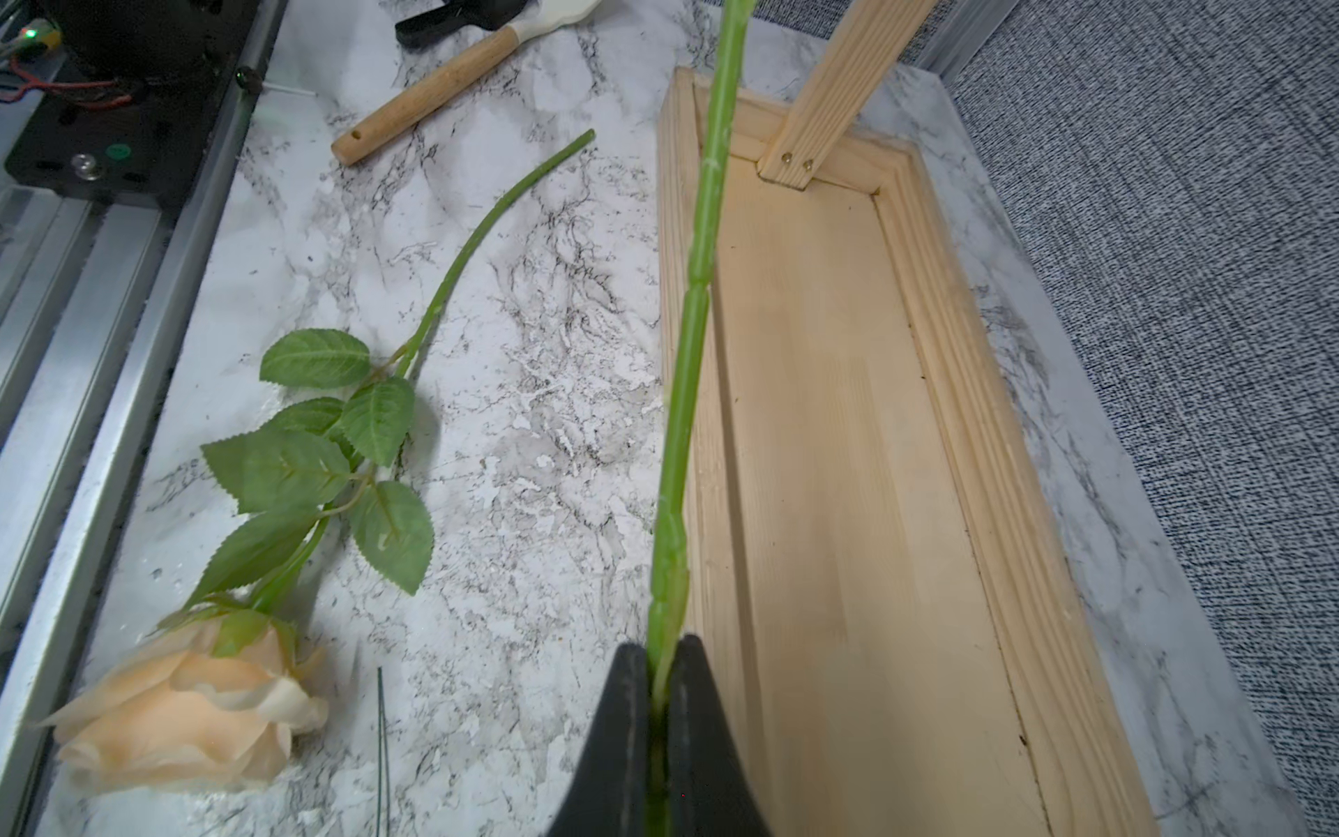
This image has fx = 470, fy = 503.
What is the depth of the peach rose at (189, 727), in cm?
14.8
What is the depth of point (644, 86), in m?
0.437
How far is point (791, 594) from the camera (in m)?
0.279
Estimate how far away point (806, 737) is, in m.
0.249
